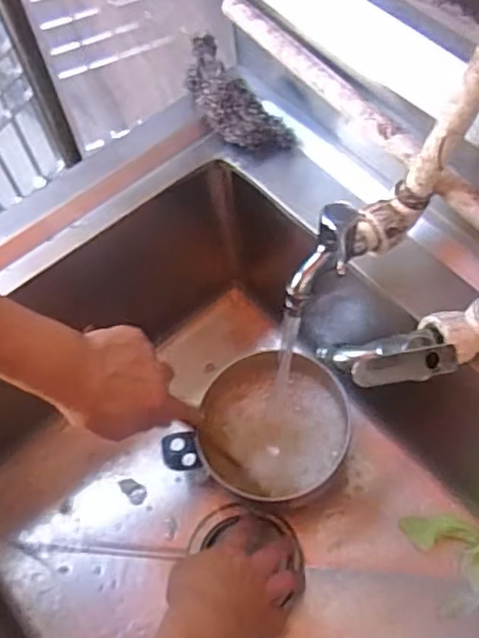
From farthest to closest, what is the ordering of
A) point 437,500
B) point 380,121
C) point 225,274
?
point 225,274 > point 437,500 > point 380,121

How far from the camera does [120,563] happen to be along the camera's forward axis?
640 mm

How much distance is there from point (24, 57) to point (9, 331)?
998 mm

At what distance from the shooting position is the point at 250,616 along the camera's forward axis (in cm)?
49.9

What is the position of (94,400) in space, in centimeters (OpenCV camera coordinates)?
(-10.6, 6.1, 47.1)

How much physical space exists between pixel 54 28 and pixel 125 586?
1009mm

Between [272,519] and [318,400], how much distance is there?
0.130 meters

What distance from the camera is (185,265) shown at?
0.775 meters

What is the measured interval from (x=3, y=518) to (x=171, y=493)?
17.6cm

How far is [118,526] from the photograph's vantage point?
65.8 cm

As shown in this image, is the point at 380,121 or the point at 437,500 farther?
the point at 437,500

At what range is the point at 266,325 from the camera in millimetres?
744

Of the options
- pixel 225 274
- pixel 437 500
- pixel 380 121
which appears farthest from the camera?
pixel 225 274

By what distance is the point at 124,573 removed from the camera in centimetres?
63.5

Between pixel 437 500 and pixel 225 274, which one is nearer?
pixel 437 500

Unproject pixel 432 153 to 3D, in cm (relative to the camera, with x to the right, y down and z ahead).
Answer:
(12.8, -10.8, 42.7)

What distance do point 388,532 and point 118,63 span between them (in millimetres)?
1062

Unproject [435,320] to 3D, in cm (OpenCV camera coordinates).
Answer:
(13.9, 0.3, 45.1)

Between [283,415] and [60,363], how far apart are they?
10.89 inches

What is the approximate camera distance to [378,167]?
1.866 ft

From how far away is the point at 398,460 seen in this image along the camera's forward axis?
0.654m

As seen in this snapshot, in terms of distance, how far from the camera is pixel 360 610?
60.8 cm
